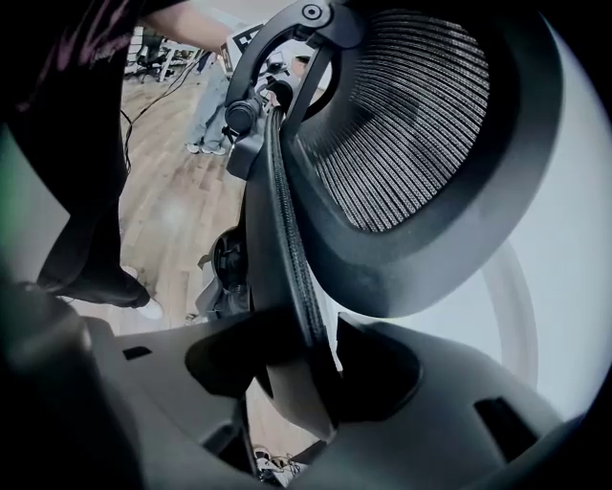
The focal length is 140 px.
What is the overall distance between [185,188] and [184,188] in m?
0.017

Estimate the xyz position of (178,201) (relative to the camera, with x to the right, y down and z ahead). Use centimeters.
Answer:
(-100.2, -32.8, 88.5)

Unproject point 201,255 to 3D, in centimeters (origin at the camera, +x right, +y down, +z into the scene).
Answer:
(-73.5, 8.1, 87.5)

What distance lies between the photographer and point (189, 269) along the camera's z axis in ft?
2.571

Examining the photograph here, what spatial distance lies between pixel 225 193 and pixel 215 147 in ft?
2.081

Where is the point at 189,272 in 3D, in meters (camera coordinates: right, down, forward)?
(-0.757, 0.187, 0.777)

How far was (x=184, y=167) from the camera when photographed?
3.328ft

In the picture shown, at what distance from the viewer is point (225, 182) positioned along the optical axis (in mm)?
1293

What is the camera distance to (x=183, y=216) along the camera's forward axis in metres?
0.877

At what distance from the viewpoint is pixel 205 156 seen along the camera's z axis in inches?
48.49

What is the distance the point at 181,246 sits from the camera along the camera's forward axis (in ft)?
2.611

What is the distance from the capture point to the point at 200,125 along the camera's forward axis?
98.5 centimetres

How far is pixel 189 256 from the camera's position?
814 mm

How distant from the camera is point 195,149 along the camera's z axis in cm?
113.3
